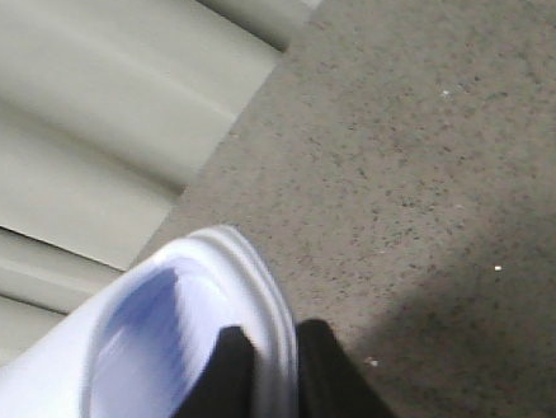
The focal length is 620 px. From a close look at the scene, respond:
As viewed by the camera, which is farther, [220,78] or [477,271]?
[220,78]

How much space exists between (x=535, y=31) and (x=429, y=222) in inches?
4.25

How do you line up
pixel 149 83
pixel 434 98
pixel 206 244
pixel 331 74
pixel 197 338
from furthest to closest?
1. pixel 149 83
2. pixel 331 74
3. pixel 434 98
4. pixel 197 338
5. pixel 206 244

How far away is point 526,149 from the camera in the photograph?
0.936ft

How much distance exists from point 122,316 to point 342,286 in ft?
0.639

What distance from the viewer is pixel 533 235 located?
26.4cm

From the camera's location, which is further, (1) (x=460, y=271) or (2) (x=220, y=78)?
(2) (x=220, y=78)

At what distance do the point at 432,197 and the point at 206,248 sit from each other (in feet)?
0.687

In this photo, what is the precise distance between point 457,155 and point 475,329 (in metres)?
0.093

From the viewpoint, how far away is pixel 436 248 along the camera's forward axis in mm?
304

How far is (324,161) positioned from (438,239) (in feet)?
0.419

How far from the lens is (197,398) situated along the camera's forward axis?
8.8 centimetres

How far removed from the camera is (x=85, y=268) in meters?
0.605

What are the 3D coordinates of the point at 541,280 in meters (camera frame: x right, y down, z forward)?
(0.106, 0.029, 0.253)

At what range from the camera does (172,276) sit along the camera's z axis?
0.164m

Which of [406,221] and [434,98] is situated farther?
[434,98]

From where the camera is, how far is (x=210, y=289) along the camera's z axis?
15.3cm

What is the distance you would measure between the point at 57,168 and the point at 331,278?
11.69 inches

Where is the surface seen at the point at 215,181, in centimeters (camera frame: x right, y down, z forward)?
(-5.5, -2.4, 53.8)

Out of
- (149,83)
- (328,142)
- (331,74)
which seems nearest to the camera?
(328,142)

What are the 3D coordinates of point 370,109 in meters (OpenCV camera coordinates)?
(0.059, -0.063, 0.396)

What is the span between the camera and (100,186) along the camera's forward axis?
55.9 cm

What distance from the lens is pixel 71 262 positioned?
597 mm
